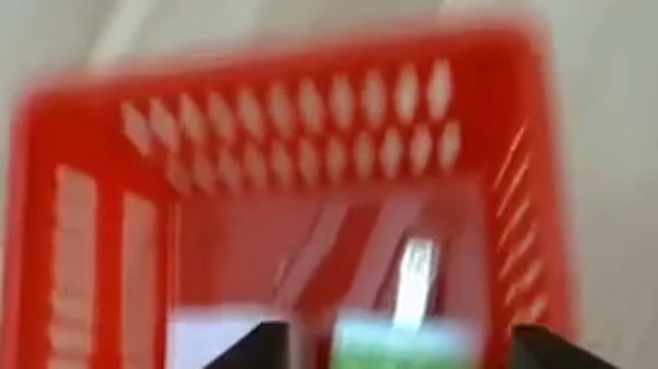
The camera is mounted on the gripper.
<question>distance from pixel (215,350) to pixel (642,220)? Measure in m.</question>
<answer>roughly 0.106 m</answer>
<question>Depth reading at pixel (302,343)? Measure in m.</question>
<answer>roughly 0.193 m</answer>
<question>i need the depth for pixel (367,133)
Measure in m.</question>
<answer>roughly 0.181 m</answer>
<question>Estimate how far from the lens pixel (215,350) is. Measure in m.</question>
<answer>roughly 0.157 m</answer>
